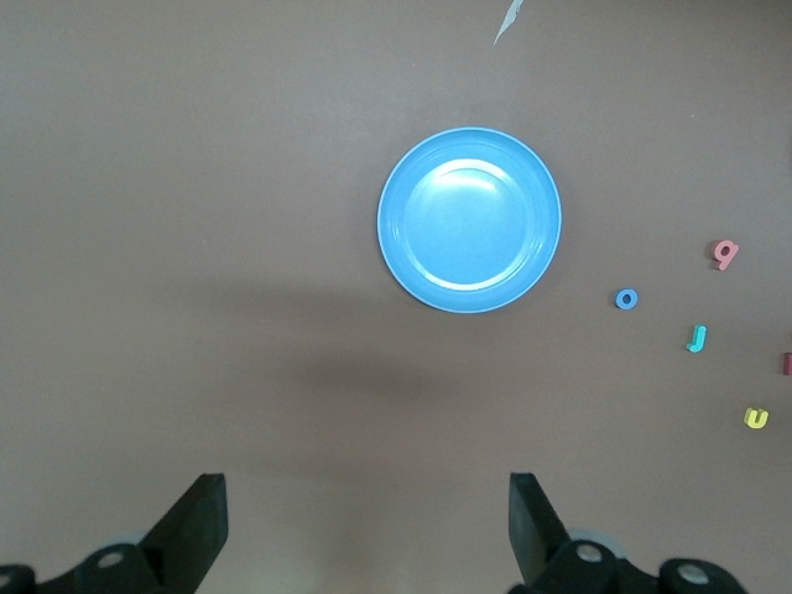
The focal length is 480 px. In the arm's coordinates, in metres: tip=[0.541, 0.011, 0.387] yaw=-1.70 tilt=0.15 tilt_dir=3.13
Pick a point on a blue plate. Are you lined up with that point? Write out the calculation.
Blue plate: pixel (468, 219)
Spot straight below the gripper: (384, 275)
Offset right in the image ≈ 0.094 m
Offset up in the image ≈ 0.062 m
Image right, in the arm's axes = (cos(yaw), sin(yaw)) = (cos(-1.70), sin(-1.70)) = (-0.129, -0.992)
Image up, in the arm's axes = (-sin(yaw), cos(yaw)) = (0.992, -0.129)
Move = offset right · image right + offset up · image up = 0.094 · (-0.129, -0.992) + 0.062 · (0.992, -0.129) = (0.049, -0.101) m
Target = tip + move = (0.541, 0.011) + (0.049, -0.101) = (0.590, -0.090) m
Distance to move = √(0.049² + (-0.101)²) = 0.112 m
Lined up (within 0.02 m)? 0.112 ≥ 0.02, so no
